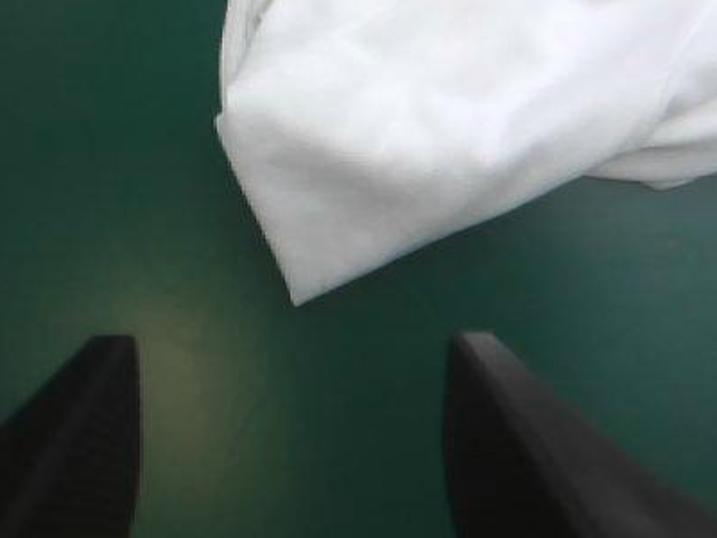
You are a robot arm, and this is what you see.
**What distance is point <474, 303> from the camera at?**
It's about 11.5 inches away.

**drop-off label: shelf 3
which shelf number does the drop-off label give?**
the label says shelf 3.

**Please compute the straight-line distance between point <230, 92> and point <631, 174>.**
Approximately 4.9 inches.

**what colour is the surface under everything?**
dark green

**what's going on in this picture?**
a piece of white fabric lies folded on a dark green surface, with two dark gripper fingers reaching in from the bottom.

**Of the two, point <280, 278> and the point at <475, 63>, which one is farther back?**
Point <280, 278> is deeper.

